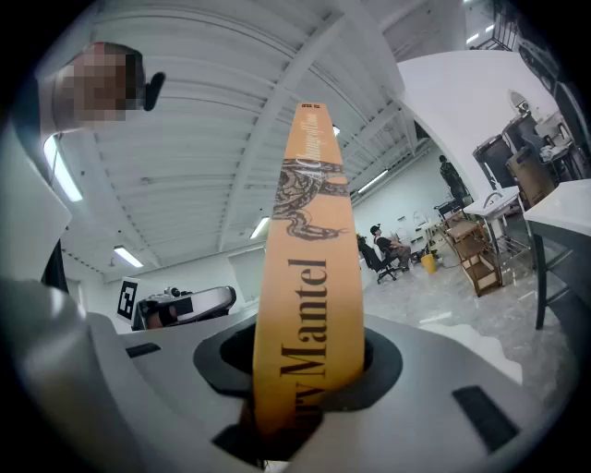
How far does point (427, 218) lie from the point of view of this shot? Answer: Judging by eye, point (427, 218) is 428cm from the camera.
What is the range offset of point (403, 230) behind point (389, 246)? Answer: Behind point (389, 246), at a greater camera distance, sits point (403, 230), by 209cm.
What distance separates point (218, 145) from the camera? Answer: The z-distance from the camera to point (218, 145) is 160cm.
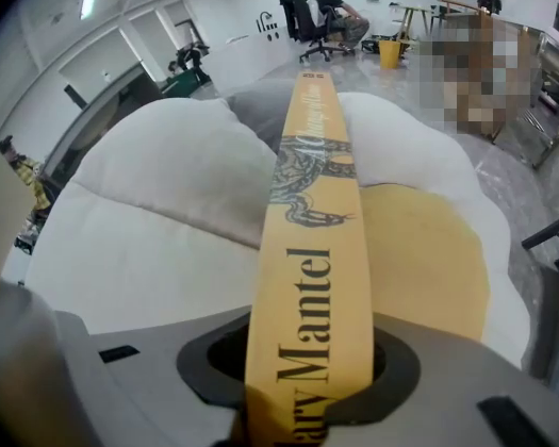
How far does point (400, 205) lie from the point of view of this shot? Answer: Judging by eye, point (400, 205) is 26cm from the camera.
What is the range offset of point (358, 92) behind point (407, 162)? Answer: Behind point (407, 162), at a greater camera distance, sits point (358, 92), by 73cm.
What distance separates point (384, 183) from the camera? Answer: The z-distance from the camera to point (384, 183) is 31cm.
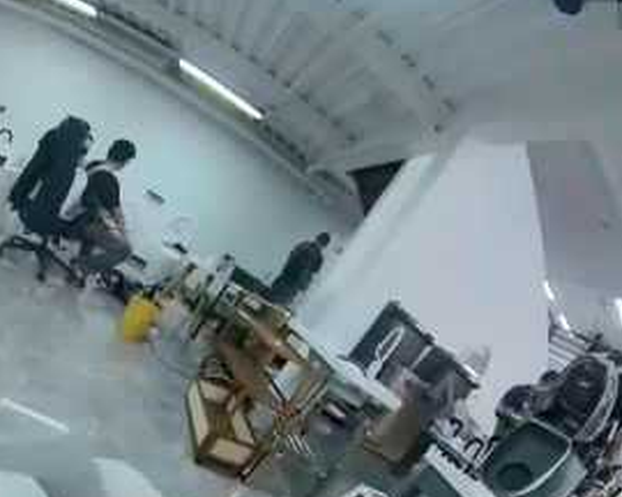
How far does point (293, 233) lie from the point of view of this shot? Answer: Judging by eye, point (293, 233) is 605cm from the camera.
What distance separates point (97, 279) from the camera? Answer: The z-distance from the camera to point (97, 279) is 317cm.
